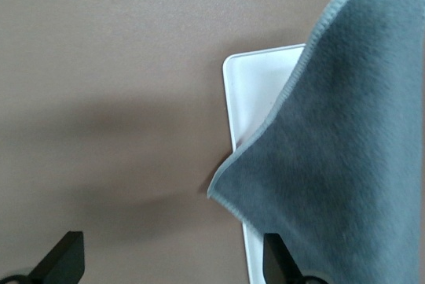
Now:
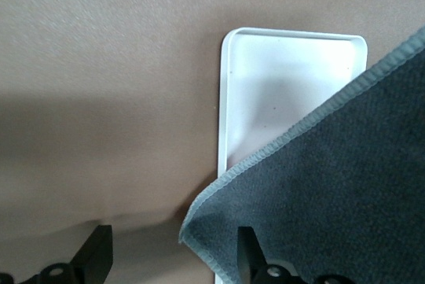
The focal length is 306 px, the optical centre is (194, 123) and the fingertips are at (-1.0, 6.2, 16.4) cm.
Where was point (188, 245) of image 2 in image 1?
[213, 198]
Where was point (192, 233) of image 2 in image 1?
[217, 192]
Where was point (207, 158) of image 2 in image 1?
[224, 141]
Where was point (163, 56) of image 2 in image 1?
[184, 80]
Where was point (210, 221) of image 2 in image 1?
[229, 182]
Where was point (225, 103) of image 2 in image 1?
[231, 105]
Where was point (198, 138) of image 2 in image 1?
[216, 130]
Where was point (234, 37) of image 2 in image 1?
[230, 61]
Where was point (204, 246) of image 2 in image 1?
[226, 199]
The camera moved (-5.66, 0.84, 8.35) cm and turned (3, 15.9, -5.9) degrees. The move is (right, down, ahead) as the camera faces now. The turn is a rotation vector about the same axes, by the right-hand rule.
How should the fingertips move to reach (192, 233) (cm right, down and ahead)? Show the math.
Same point in image 1: (217, 192)
Lens distortion: small
With the camera's turn undone = (217, 192) rotated by (-3, -15.9, 5.9) degrees = (123, 208)
Shift in x = 123 − 192 = -69 px
Pixels from centre = 123 − 194 = -71 px
Depth = (focal length × move right − pixels from centre × move ahead) / shift = (306 × (-5.66) − (-71) × 8.35) / (-69) = (-1731.96 − (-592.85)) / (-69) = -1139.11 / (-69) = 16.5 cm
Right of the camera = (x − centre x) × depth / focal length = (192 − 194) × 16.5 / 306 = -0.1 cm
Down from the camera = (y − centre y) × depth / focal length = (233 − 123) × 16.5 / 306 = 5.9 cm
Offset = (right, down, depth) − fingertips = (-0.1, 5.9, 16.5) − (-1.0, 6.2, 16.4) = (0.9, -0.3, 0.1) cm
Is that point where the fingertips would close? yes
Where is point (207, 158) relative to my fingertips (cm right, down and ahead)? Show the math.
Same point in image 1: (224, 141)
Lens distortion: small
With the camera's turn undone = (224, 141) rotated by (-3, -15.9, 5.9) degrees = (136, 156)
Shift in x = 136 − 207 = -71 px
Pixels from centre = 136 − 194 = -58 px
Depth = (focal length × move right − pixels from centre × move ahead) / shift = (306 × (-5.66) − (-58) × 8.35) / (-71) = (-1731.96 − (-484.3)) / (-71) = -1247.66 / (-71) = 17.6 cm
Right of the camera = (x − centre x) × depth / focal length = (207 − 194) × 17.6 / 306 = 0.7 cm
Down from the camera = (y − centre y) × depth / focal length = (158 − 123) × 17.6 / 306 = 2.0 cm
Offset = (right, down, depth) − fingertips = (0.7, 2.0, 17.6) − (-1.0, 6.2, 16.4) = (1.7, -4.2, 1.2) cm
Is that point where the fingertips would close? no
